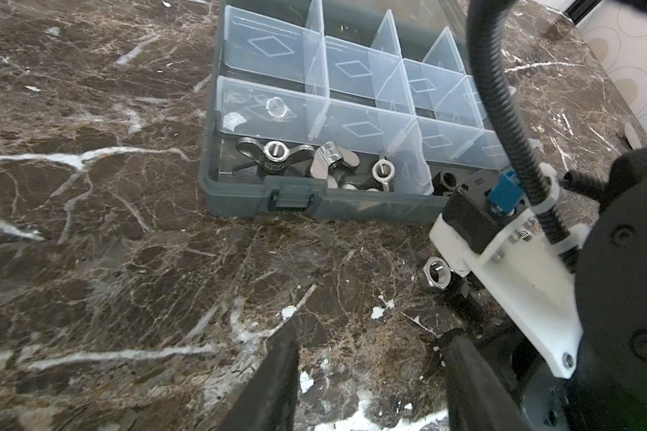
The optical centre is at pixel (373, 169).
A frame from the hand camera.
<question>what's the x/y/z offset of the black screw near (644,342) from the fingertips in cm? camera axes: x right, y down, z forward</question>
<answer>(6.3, -1.4, -1.9)</answer>
<question>How far is the black bolt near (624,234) from the closed-fingertip point along each camera axis (x right, y down, z forward)? Report x, y, z in cm, measured from the fingertips.</question>
<answer>(6.9, -3.5, -0.5)</answer>
